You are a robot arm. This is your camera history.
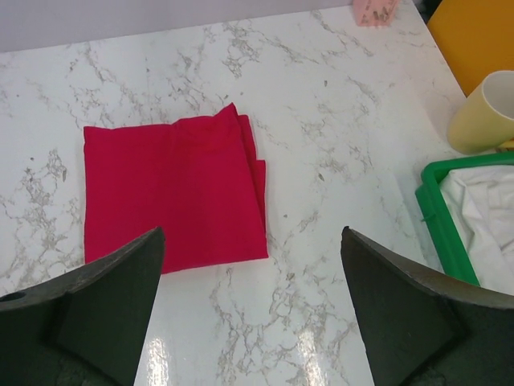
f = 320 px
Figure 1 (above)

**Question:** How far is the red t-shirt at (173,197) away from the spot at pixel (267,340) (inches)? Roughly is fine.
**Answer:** approximately 8in

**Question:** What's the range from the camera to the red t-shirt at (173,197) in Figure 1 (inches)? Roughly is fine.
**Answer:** approximately 16in

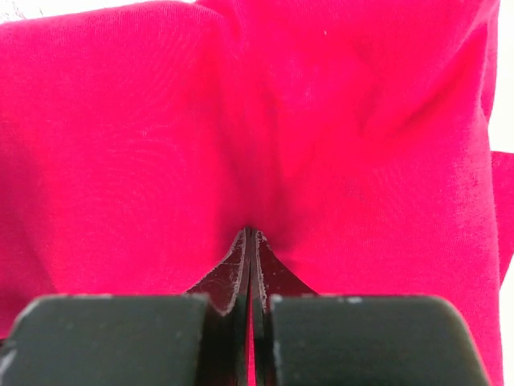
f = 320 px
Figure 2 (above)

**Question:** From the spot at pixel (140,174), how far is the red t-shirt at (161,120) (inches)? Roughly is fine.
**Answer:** approximately 1in

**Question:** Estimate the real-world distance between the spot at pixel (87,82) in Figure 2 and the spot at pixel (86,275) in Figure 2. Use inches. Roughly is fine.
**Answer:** approximately 3in

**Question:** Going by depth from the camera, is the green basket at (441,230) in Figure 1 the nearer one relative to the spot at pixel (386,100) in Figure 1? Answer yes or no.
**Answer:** yes

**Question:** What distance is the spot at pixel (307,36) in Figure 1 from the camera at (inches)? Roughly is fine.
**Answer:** approximately 22in

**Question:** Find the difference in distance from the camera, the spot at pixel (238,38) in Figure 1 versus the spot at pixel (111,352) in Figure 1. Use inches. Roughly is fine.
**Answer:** approximately 19in

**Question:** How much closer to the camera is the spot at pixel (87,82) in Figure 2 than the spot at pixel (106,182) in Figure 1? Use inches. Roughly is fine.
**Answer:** 12in

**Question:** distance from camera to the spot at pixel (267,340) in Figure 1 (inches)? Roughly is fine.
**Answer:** approximately 15in

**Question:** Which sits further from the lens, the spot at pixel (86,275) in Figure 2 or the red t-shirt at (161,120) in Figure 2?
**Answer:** the spot at pixel (86,275) in Figure 2

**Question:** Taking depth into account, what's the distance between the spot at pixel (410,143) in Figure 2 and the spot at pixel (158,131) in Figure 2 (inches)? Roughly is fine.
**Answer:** approximately 4in

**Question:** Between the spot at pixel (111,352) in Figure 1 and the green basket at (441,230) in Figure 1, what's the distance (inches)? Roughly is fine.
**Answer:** approximately 16in

